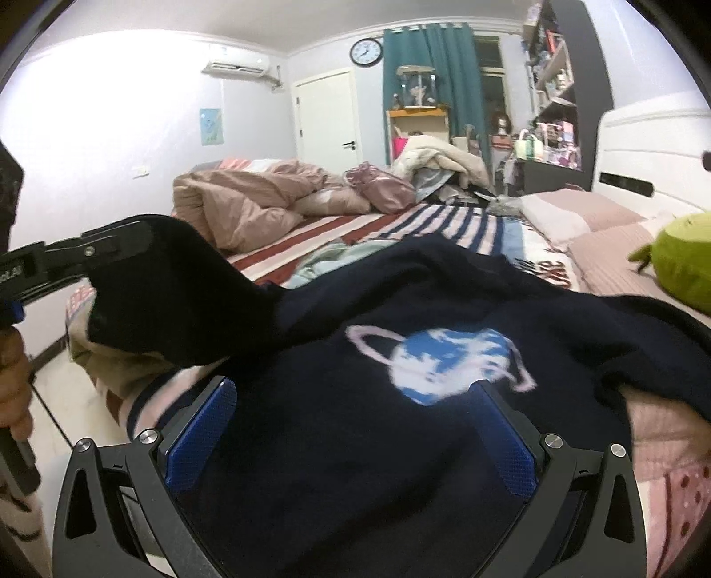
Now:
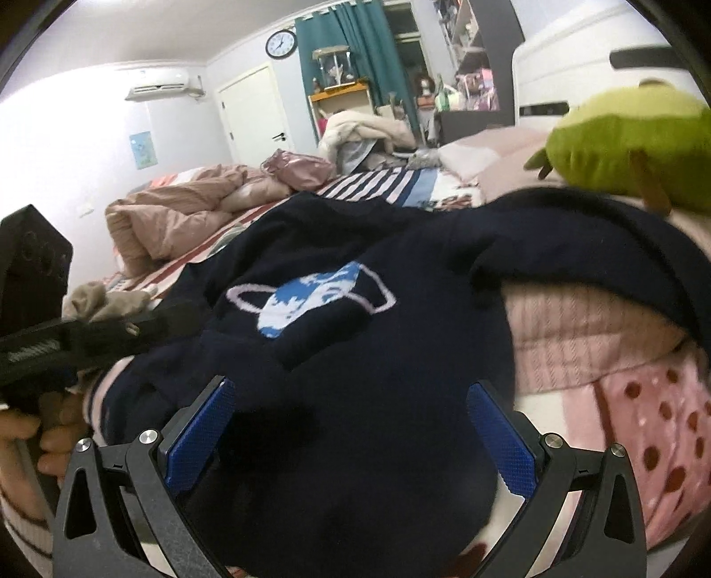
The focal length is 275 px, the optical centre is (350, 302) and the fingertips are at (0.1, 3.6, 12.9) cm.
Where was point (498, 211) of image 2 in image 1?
[622, 311]
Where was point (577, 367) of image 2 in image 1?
[661, 463]
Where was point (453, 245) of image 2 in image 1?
[585, 337]
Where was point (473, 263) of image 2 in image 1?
[605, 362]
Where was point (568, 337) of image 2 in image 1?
[660, 439]
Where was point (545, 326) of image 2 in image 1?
[652, 430]
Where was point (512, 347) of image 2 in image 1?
[630, 444]
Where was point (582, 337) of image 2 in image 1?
[669, 441]
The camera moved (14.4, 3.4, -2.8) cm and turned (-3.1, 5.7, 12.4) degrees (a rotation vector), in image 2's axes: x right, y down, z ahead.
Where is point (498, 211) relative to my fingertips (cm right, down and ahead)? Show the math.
Match in image 1: (622, 311)
Lens distortion: too large to triangulate
Depth ≈ 27.5 cm
Right of the camera ≈ 17.4 cm
Down from the camera ≈ -10.6 cm
From the fingertips = (right, down, depth) - fingertips = (17.4, -10.6, 27.5) - (0.1, 3.6, 12.9) = (17.3, -14.2, 14.6) cm
Between the fingers? no
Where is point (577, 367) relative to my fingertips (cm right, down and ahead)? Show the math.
Match in image 1: (661, 463)
Lens distortion: too large to triangulate
Depth ≈ 14.7 cm
Right of the camera ≈ 16.9 cm
Down from the camera ≈ 4.9 cm
From the fingertips = (right, down, depth) - fingertips = (16.9, 4.9, 14.7) - (0.1, 3.6, 12.9) = (16.8, 1.3, 1.8) cm
Between the fingers? no
